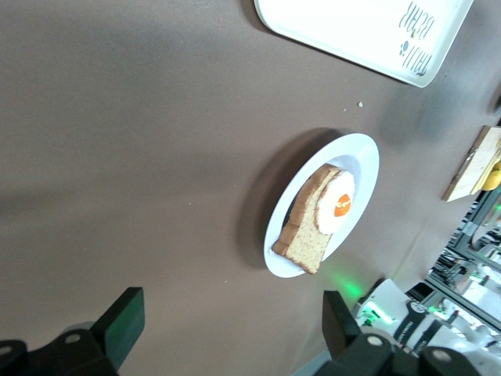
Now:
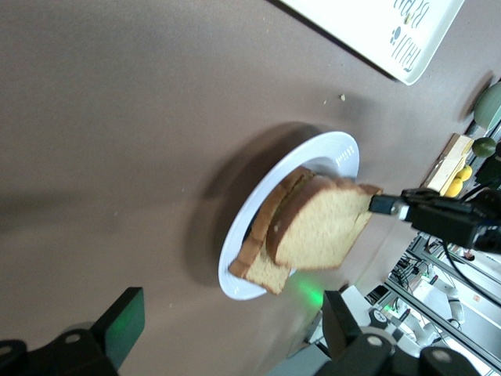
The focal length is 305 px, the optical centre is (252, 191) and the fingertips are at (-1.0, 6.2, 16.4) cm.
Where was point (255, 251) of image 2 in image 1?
[293, 234]
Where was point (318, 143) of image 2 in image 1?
[340, 144]
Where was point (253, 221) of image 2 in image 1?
[290, 209]
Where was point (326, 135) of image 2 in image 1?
[347, 137]
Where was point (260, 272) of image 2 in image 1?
[298, 252]
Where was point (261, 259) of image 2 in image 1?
[299, 241]
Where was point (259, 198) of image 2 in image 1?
[293, 190]
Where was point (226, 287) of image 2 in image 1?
[270, 264]
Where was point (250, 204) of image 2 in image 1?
[286, 196]
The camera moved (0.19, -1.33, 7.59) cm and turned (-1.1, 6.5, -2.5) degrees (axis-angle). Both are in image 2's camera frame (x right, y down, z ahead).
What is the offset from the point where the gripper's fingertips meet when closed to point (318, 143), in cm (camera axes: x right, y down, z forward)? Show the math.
Match in image 1: (340, 144)
Lens distortion: small
Without the rotation = (340, 144) rotated by (1.1, -6.5, 2.5) degrees = (306, 142)
Shift in x = 306 - 318 = -12 px
Pixels from centre = 306 - 252 = 54 px
Depth = (focal length × move right - pixels from centre × move ahead) / shift = (305 × 0.19 - 54 × 7.59) / (-12) = (57.95 - 409.86) / (-12) = -351.91 / (-12) = 29.3 cm
Right of the camera = (x - centre x) × depth / focal length = (318 - 252) × 29.3 / 305 = 6.3 cm
Down from the camera = (y - centre y) × depth / focal length = (143 - 191) × 29.3 / 305 = -4.6 cm
Offset = (right, down, depth) - fingertips = (6.3, -4.6, 29.3) - (-1.0, 6.2, 16.4) = (7.3, -10.8, 12.9) cm
Between the fingers? no
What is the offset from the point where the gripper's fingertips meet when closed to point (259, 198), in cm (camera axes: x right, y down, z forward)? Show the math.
Match in image 1: (293, 190)
Lens distortion: small
Without the rotation = (293, 190) rotated by (1.1, -6.5, 2.5) degrees = (258, 185)
Shift in y = 185 - 198 = -13 px
Pixels from centre = 185 - 191 = -6 px
Depth = (focal length × move down - pixels from centre × move ahead) / shift = (305 × (-1.33) - (-6) × 7.59) / (-13) = (-405.65 - (-45.54)) / (-13) = -360.11 / (-13) = 27.7 cm
Right of the camera = (x - centre x) × depth / focal length = (259 - 252) × 27.7 / 305 = 0.6 cm
Down from the camera = (y - centre y) × depth / focal length = (198 - 191) × 27.7 / 305 = 0.6 cm
Offset = (right, down, depth) - fingertips = (0.6, 0.6, 27.7) - (-1.0, 6.2, 16.4) = (1.6, -5.6, 11.3) cm
Between the fingers? no
